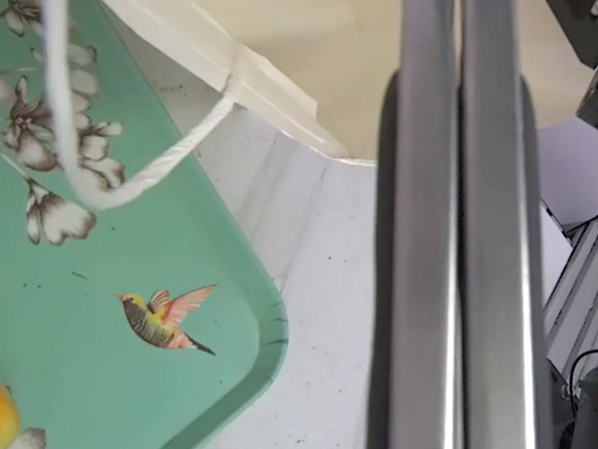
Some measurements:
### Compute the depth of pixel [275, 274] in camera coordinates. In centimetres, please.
About 44.0 centimetres

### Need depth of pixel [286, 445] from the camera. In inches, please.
About 15.8 inches

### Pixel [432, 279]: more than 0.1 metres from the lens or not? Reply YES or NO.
NO

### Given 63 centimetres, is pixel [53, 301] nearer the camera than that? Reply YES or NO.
YES

